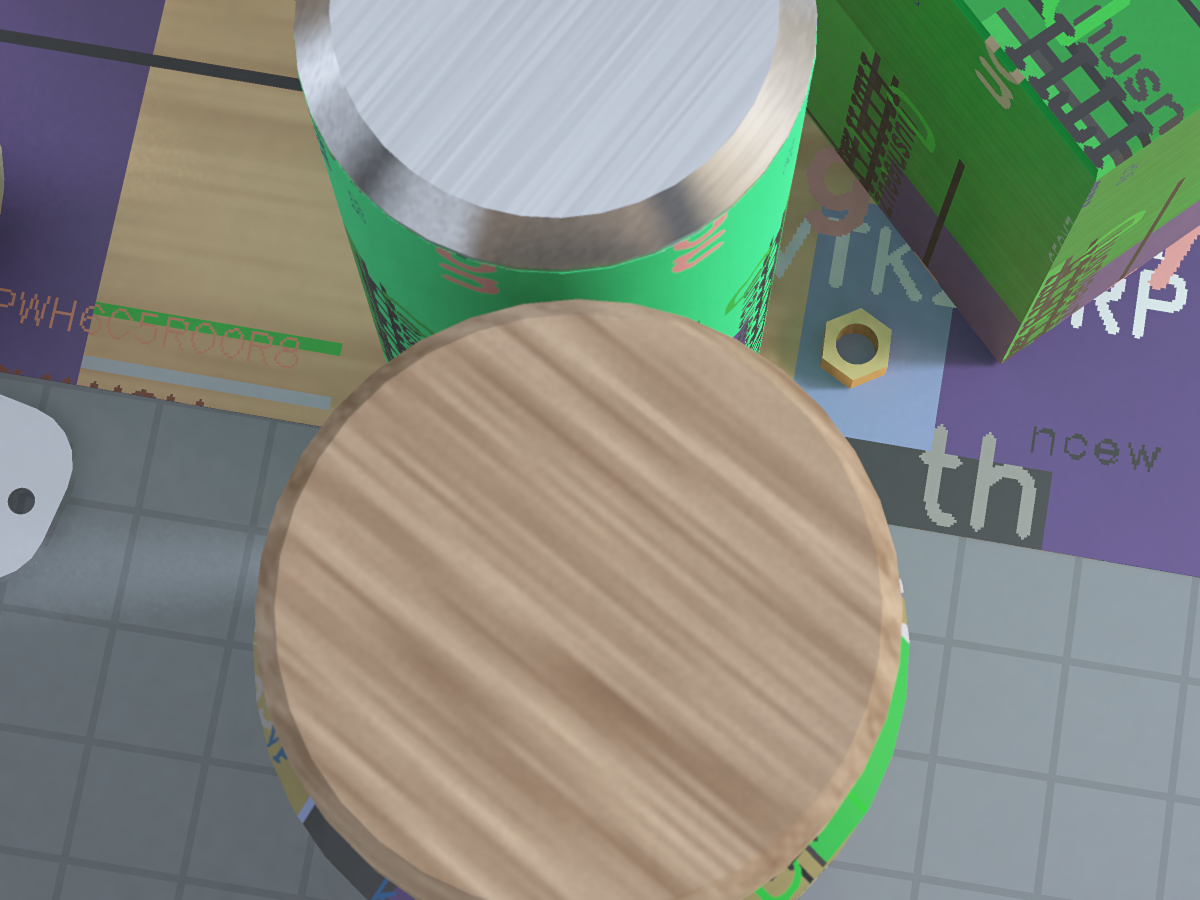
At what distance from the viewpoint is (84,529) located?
1.286 feet

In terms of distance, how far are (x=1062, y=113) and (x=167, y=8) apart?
155 mm

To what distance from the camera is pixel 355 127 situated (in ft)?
0.870

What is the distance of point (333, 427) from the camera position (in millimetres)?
242

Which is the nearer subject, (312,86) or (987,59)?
(312,86)

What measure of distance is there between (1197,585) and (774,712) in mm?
170

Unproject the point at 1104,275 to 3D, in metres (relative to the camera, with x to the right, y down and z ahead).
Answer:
(0.072, -0.025, 0.385)

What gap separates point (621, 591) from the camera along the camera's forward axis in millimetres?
238

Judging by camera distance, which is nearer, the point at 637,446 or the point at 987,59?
the point at 637,446

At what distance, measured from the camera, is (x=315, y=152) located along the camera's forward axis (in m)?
0.405

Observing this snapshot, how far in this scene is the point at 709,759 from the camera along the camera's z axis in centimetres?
23.4

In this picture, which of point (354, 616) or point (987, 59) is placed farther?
point (987, 59)

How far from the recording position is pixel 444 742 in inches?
9.24

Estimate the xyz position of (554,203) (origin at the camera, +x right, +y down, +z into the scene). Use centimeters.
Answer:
(-0.4, -2.4, 26.2)

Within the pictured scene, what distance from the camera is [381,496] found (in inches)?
9.44

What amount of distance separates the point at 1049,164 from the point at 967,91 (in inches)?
0.66

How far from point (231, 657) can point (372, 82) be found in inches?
5.61
